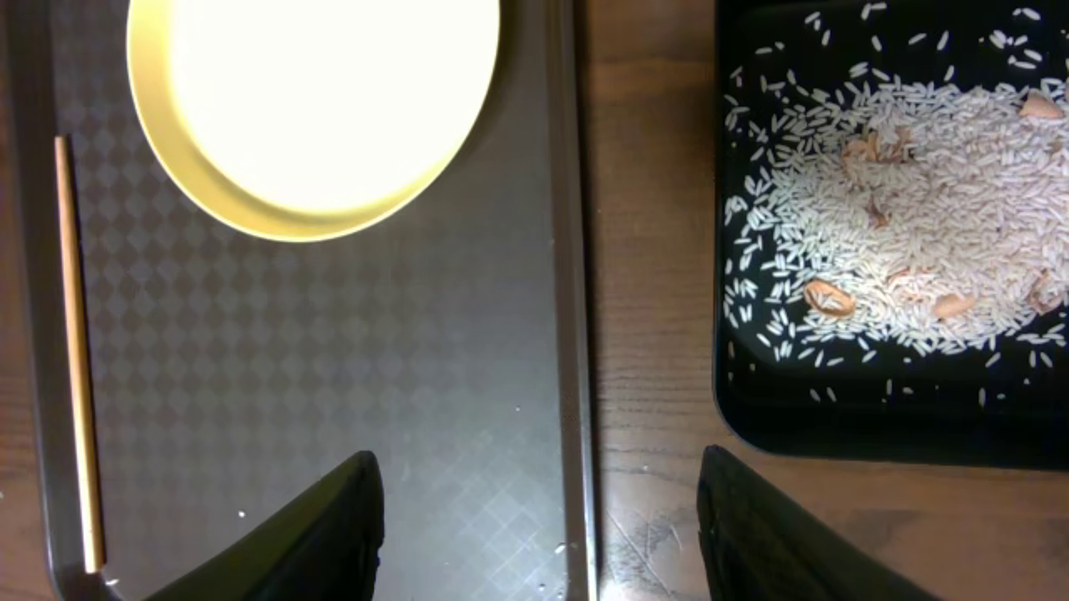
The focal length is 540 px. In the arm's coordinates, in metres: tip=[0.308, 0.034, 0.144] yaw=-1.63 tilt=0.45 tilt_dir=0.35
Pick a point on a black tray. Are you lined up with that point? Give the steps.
Black tray: pixel (932, 426)
Spot straight below the gripper: (594, 370)
Gap right in the image ≈ 0.135 m
Gap up in the image ≈ -0.018 m
Image right, in the arm's axes = (cos(yaw), sin(yaw)) = (cos(-1.63), sin(-1.63)) = (-0.059, -0.998)
Image up, in the arm's axes = (-sin(yaw), cos(yaw)) = (0.998, -0.059)
Move = gap right × image right + gap up × image up = 0.135 × (-0.059, -0.998) + (-0.018) × (0.998, -0.059) = (-0.026, -0.134) m
Goal = tip + move = (0.308, 0.034) + (-0.026, -0.134) = (0.282, -0.100) m
Distance to move = √((-0.026)² + (-0.134)²) = 0.136 m
Lined up (within 0.02 m)? 0.136 ≥ 0.02, so no
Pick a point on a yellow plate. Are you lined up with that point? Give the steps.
Yellow plate: pixel (309, 97)
Spot straight below the gripper: (594, 370)
Gap right in the image ≈ -0.138 m
Gap up in the image ≈ 0.129 m
Image right, in the arm's axes = (cos(yaw), sin(yaw)) = (cos(-1.63), sin(-1.63)) = (-0.059, -0.998)
Image up, in the arm's axes = (-sin(yaw), cos(yaw)) = (0.998, -0.059)
Move = gap right × image right + gap up × image up = -0.138 × (-0.059, -0.998) + 0.129 × (0.998, -0.059) = (0.137, 0.130) m
Goal = tip + move = (0.308, 0.034) + (0.137, 0.130) = (0.445, 0.164) m
Distance to move = √(0.137² + 0.130²) = 0.189 m
Lined up (within 0.02 m)? 0.189 ≥ 0.02, so no
